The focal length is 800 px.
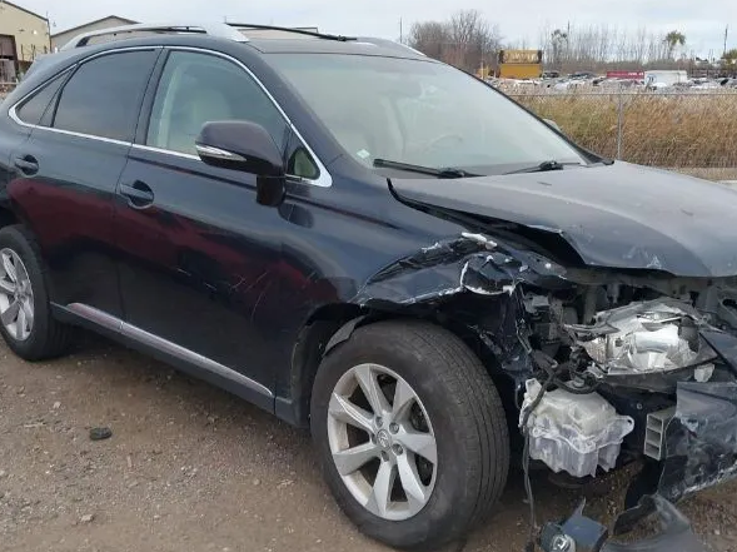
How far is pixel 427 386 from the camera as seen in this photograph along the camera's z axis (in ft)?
8.88

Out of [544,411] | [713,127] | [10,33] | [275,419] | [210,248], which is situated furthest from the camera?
[10,33]

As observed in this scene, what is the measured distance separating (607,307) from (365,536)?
128 centimetres

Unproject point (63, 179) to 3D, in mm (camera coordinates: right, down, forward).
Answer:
(-1597, -505, 4309)

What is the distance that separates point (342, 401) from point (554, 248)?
0.99m

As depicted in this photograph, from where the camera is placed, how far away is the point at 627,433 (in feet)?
8.32

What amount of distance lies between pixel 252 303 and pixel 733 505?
2.17 m

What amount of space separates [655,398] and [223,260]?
182 centimetres

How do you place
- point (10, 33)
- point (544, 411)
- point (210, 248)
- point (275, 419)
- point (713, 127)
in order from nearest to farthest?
point (544, 411)
point (210, 248)
point (275, 419)
point (713, 127)
point (10, 33)

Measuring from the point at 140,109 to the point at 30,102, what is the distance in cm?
128

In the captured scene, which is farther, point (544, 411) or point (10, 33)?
point (10, 33)

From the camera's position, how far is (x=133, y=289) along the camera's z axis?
3.95 metres

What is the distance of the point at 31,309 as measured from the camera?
4.83m

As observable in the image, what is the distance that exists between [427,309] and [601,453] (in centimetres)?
75

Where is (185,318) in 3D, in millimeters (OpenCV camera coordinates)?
(-822, 192, 3674)

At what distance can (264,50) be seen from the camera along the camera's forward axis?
3633 millimetres

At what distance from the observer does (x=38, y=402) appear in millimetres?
4464

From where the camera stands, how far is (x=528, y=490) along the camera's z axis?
2659 mm

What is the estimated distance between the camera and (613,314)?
2.65 meters

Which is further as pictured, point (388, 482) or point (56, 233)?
point (56, 233)

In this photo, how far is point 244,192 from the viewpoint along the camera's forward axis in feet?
11.0

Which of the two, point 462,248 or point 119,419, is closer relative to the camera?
point 462,248

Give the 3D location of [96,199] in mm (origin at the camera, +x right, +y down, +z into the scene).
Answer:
(-1342, -378, 4063)
